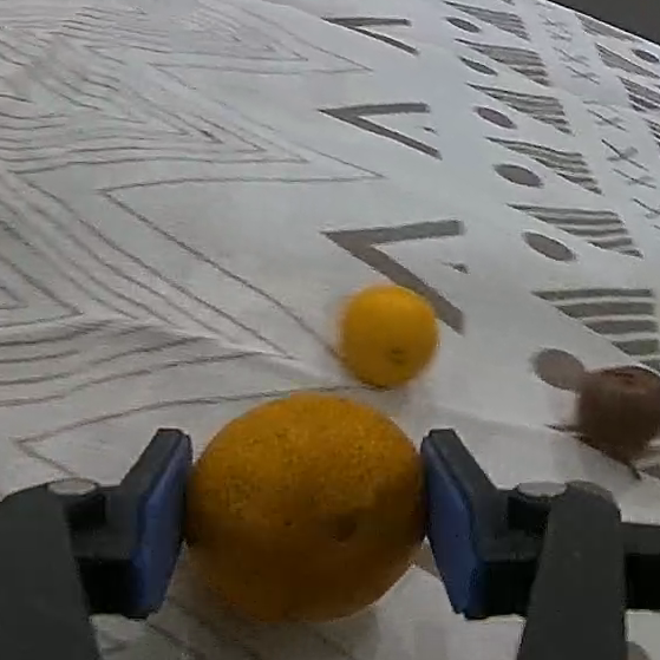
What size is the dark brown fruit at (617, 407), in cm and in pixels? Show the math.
Actual size ≈ 2.4 cm
Opposite edges: (597, 449), (639, 366)
Size in the image = √((639 − 597)² + (449 − 366)²) = 93 px
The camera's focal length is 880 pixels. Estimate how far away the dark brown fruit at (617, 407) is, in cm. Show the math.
Distance = focal length × actual size ÷ size in the image = 880 × 2.4 ÷ 93 = 22.7 cm
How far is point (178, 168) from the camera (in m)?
0.26
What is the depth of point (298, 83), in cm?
32.6
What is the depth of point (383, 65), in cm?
35.8
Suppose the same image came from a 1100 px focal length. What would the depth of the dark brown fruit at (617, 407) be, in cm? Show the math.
Distance = focal length × actual size ÷ size in the image = 1100 × 2.4 ÷ 93 = 28.4 cm
